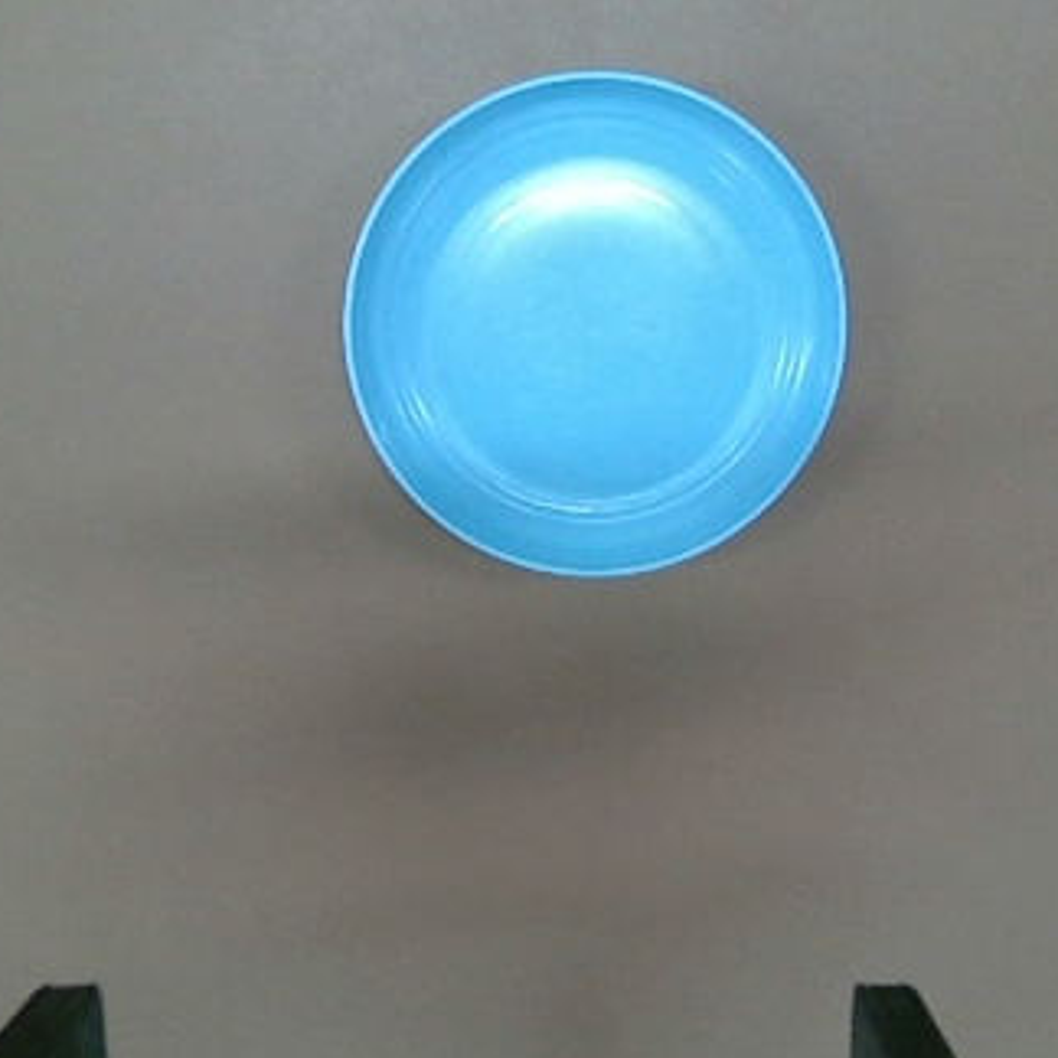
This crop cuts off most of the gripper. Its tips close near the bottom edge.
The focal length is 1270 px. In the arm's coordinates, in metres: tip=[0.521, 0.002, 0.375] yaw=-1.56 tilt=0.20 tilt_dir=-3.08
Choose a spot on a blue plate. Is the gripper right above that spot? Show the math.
Blue plate: at (599, 315)
Spot straight below the gripper: (526, 428)
Offset right in the image ≈ 0.031 m
Offset up in the image ≈ 0.046 m
Image right, in the arm's axes = (cos(yaw), sin(yaw)) = (cos(-1.56), sin(-1.56)) = (0.011, -1.000)
Image up, in the arm's axes = (-sin(yaw), cos(yaw)) = (1.000, 0.011)
Move = offset right × image right + offset up × image up = 0.031 × (0.011, -1.000) + 0.046 × (1.000, 0.011) = (0.046, -0.030) m
New position = tip + move = (0.521, 0.002) + (0.046, -0.030) = (0.567, -0.028) m
Length of the move = √(0.046² + (-0.030)²) = 0.055 m
Lined up (within 0.02 m)? 0.055 ≥ 0.02, so no
